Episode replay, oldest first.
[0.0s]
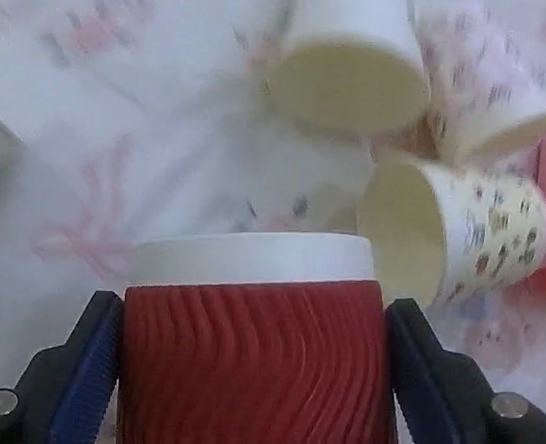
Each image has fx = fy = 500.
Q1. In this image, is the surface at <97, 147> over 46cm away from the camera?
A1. No.

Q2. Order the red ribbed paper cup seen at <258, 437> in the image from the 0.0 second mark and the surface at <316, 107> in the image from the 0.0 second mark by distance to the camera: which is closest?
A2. The red ribbed paper cup seen at <258, 437> in the image from the 0.0 second mark is the nearer one.

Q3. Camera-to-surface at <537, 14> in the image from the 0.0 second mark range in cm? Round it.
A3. Roughly 30cm.

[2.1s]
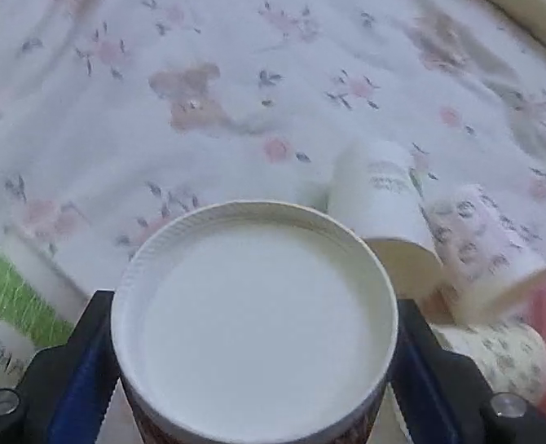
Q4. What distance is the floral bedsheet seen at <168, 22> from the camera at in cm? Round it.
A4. 37cm, roughly.

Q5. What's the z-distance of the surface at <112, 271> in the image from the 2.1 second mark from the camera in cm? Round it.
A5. That's 27cm.

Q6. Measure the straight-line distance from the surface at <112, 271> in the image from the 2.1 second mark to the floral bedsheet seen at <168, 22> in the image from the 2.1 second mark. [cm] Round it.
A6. About 21cm apart.

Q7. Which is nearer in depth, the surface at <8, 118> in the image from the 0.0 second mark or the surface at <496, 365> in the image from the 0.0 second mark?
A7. The nearer one is the surface at <8, 118> in the image from the 0.0 second mark.

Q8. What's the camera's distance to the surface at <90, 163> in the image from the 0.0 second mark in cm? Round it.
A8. It's about 21cm away.

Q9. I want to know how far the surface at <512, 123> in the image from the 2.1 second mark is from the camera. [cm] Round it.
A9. That's 40cm.

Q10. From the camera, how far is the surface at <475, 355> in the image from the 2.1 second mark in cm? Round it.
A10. Maybe 22cm.

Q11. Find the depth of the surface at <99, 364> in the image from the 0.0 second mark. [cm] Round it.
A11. About 10cm.

